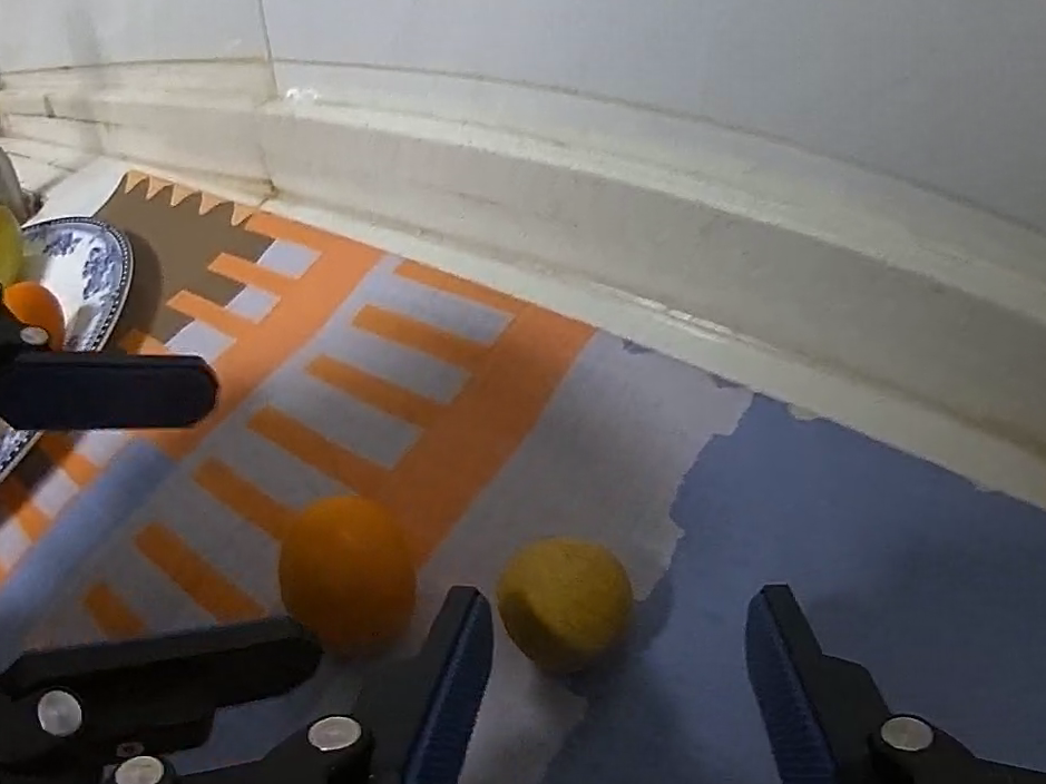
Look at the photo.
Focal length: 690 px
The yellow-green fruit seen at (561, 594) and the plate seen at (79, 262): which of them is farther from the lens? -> plate
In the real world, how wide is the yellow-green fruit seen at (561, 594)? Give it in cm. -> 3
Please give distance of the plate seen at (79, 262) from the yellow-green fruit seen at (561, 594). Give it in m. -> 0.27
